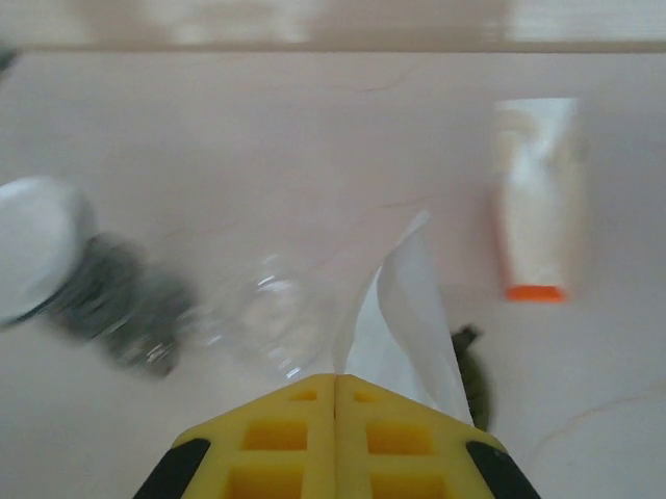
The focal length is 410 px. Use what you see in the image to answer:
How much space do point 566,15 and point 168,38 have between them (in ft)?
1.753

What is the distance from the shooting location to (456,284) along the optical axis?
0.399m

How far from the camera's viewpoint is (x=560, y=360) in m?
0.355

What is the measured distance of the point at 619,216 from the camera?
39.7 centimetres

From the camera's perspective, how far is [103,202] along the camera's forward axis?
520 millimetres

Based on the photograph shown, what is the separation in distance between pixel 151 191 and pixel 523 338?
0.453m

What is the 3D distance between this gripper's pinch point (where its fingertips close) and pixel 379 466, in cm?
3.6

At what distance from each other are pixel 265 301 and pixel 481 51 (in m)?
0.419

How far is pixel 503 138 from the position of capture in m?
0.321

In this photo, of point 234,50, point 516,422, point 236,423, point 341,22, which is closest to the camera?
point 236,423

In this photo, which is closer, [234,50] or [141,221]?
[141,221]

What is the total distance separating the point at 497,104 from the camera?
18.67 inches

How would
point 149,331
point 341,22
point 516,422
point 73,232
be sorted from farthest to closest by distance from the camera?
point 341,22 > point 149,331 > point 516,422 > point 73,232

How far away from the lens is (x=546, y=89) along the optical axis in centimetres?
47.0

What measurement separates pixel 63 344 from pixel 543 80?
62.4 cm

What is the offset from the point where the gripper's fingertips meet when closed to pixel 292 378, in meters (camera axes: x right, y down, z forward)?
(-0.038, 0.090, 0.295)

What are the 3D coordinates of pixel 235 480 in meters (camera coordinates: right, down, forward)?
(-0.014, 0.033, 0.059)

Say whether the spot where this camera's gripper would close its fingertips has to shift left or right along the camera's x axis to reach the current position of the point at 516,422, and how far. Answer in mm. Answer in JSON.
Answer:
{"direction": "right", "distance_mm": 155}

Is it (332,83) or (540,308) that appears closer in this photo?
(540,308)

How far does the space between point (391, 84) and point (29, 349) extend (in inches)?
20.71

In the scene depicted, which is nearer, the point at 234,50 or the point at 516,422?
the point at 516,422

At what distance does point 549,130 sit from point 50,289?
0.371 metres

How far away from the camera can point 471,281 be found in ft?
1.303

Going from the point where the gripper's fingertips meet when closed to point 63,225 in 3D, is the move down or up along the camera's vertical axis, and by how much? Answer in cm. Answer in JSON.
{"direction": "up", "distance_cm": 5.0}

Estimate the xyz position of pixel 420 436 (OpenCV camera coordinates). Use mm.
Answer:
(15, 32, 69)

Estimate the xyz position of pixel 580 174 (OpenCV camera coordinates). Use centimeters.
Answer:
(25.9, -7.9, 42.2)

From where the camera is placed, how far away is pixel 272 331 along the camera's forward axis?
0.412 meters
